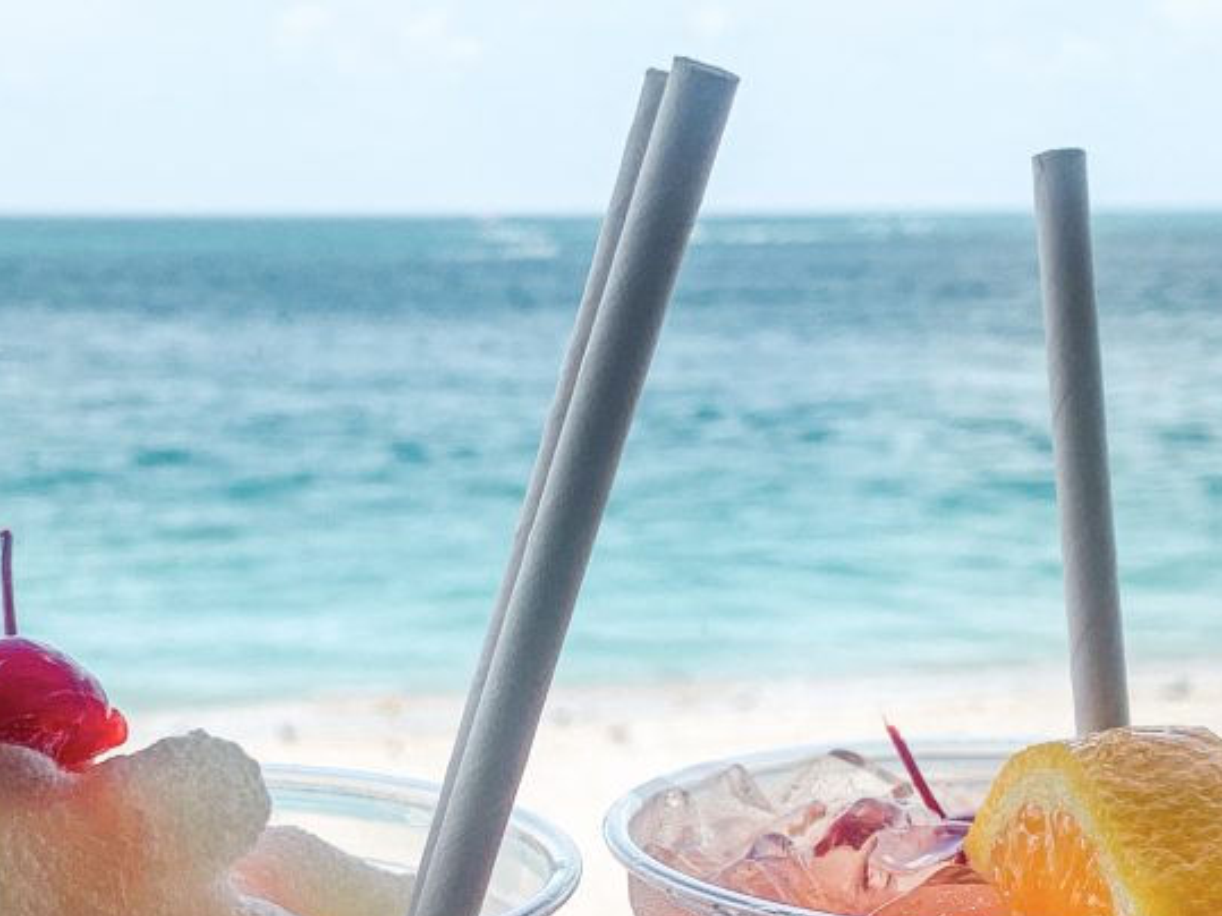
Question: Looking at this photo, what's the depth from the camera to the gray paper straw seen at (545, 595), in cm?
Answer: 30.0

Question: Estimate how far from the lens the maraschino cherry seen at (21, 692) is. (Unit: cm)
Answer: 30.6

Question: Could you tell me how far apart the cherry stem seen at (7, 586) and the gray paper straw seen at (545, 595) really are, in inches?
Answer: 3.0

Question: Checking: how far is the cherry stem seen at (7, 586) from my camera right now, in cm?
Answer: 34.4

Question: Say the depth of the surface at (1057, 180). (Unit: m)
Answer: 0.341

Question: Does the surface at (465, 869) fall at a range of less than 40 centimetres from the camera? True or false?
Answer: True

